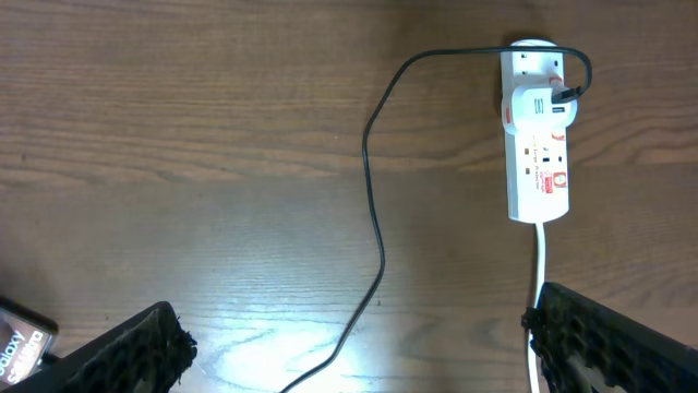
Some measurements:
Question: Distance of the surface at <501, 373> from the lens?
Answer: 43.1 centimetres

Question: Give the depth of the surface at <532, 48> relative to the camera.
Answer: 38.5 centimetres

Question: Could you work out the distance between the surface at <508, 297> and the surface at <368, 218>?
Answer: 19.8 centimetres

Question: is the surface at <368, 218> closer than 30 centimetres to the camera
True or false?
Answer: False

